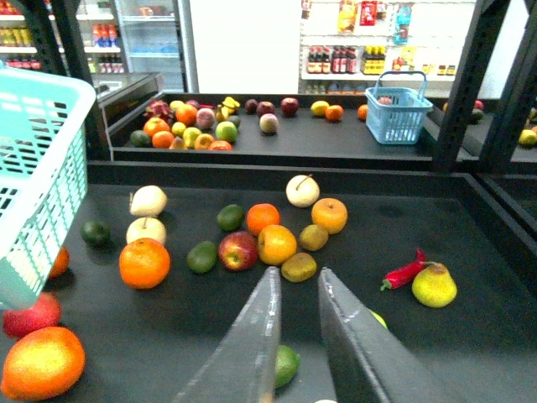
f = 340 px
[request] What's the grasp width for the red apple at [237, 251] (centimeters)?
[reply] 7.9 cm.
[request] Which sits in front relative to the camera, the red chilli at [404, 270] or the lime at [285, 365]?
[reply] The lime.
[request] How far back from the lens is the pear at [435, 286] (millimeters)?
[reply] 588 mm.
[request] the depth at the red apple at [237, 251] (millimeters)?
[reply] 661 mm.
